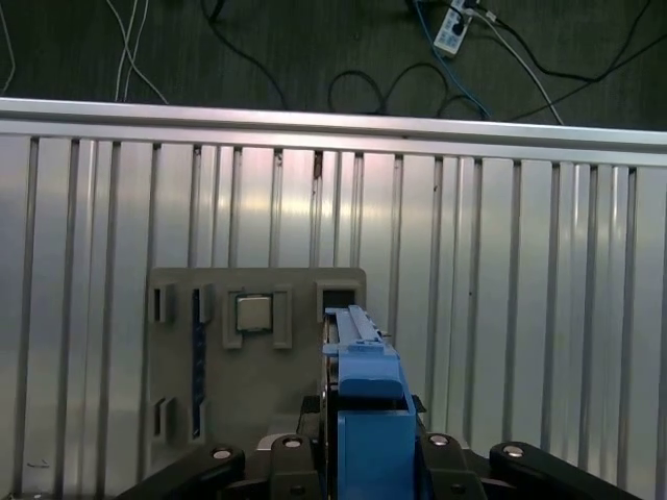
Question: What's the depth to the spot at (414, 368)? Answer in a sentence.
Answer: In camera coordinates, the spot at (414, 368) has a depth of 0.409 metres.

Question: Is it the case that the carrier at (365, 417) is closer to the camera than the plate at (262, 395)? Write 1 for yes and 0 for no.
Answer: 1

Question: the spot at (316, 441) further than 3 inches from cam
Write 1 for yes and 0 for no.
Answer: 1

